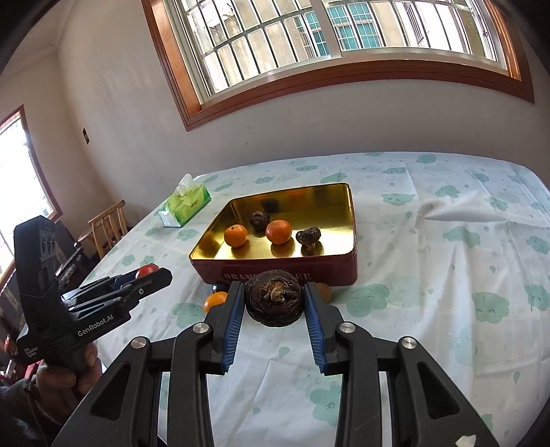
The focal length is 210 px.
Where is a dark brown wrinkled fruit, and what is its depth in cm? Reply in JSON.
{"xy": [273, 302], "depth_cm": 11.0}
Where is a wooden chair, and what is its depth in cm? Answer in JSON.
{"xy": [106, 224], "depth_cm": 113.8}
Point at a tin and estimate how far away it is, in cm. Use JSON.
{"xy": [343, 271], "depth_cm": 23.0}
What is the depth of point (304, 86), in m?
0.589
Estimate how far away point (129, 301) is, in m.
0.137
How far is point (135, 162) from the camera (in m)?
1.339
